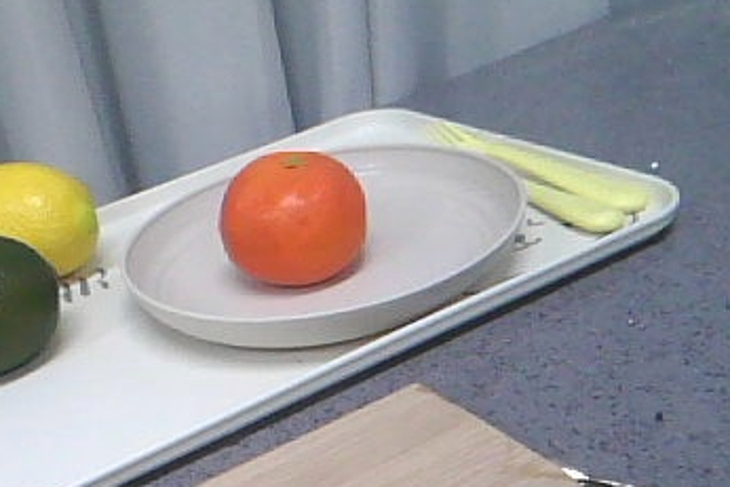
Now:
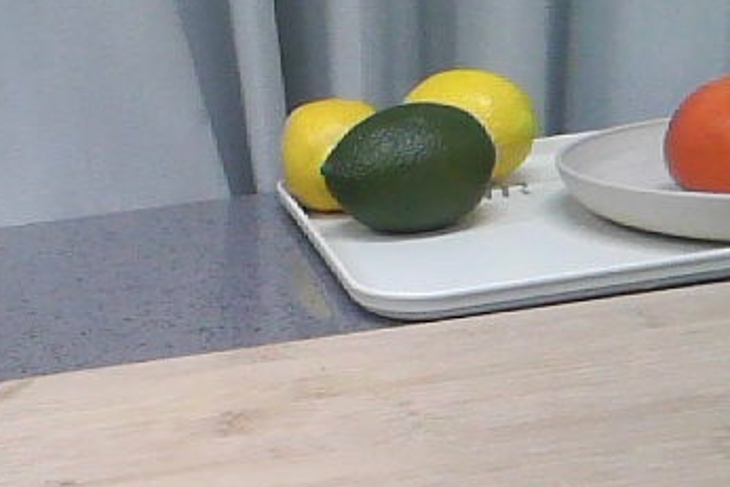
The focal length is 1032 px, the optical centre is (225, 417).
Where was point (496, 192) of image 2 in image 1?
[75, 289]
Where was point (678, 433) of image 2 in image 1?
out of view
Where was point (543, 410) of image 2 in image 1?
out of view
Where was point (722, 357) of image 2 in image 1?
out of view
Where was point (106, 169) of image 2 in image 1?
out of view
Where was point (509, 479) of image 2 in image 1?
out of view
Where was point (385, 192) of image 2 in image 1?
out of view
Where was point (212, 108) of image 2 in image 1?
out of view
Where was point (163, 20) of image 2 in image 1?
out of view
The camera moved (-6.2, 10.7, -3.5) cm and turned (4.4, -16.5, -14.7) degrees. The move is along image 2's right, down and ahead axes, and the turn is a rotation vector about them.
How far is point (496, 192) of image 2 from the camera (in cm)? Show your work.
Match in image 1: (75, 289)
Lens distortion: small
With the camera's turn undone = (75, 289) rotated by (-4.4, 16.5, 14.7) degrees = (398, 373)
Shift in y = 373 - 192 = 181 px
Pixels from centre = 373 - 417 = -44 px
Depth = (focal length · move down - pixels from centre · move ahead) / shift = (1032 · 10.7 - (-44) · (-3.5)) / 181 = (11042.4 - 154) / 181 = 10888.4 / 181 = 60.2 cm
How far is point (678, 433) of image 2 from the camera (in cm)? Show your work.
Match in image 1: out of view, so can't triangulate
Depth by eye ≈ 28.7 cm
